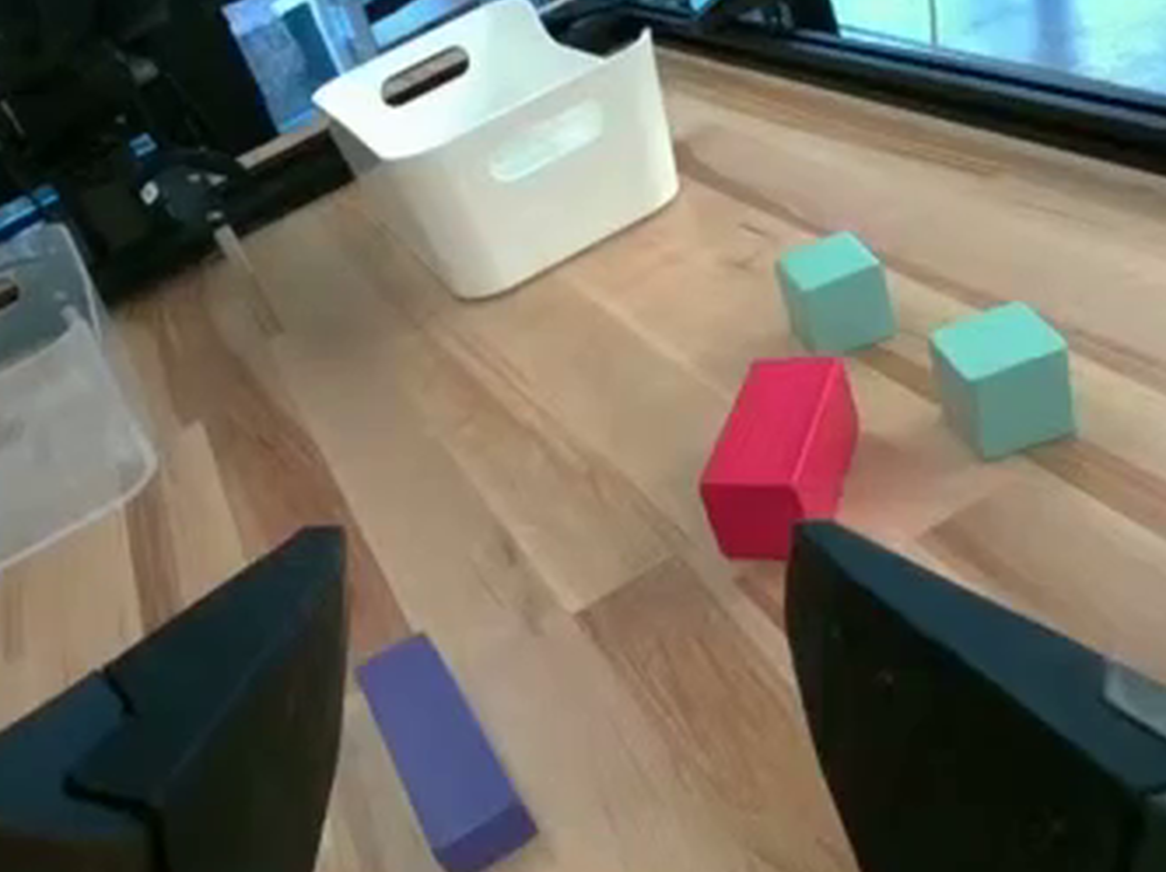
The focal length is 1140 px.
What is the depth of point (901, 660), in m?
0.082
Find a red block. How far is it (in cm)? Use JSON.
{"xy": [782, 457], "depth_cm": 32.1}
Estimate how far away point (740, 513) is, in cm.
32.7
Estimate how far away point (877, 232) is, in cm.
46.3
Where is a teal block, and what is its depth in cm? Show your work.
Pixel: (999, 351)
Edges: (983, 311), (1028, 448)
Size in pixels = sqrt((1028 - 983)^2 + (448 - 311)^2) = 144 px
Actual size ≈ 4.2 cm
Depth = focal length * actual size / size in pixels = 1140 * 4.2 / 144 = 33.2 cm
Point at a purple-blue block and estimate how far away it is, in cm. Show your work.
Pixel: (463, 796)
Edges: (399, 778), (482, 733)
Size in pixels = sqrt((482 - 399)^2 + (778 - 733)^2) = 94 px
Actual size ≈ 2.5 cm
Depth = focal length * actual size / size in pixels = 1140 * 2.5 / 94 = 30.3 cm
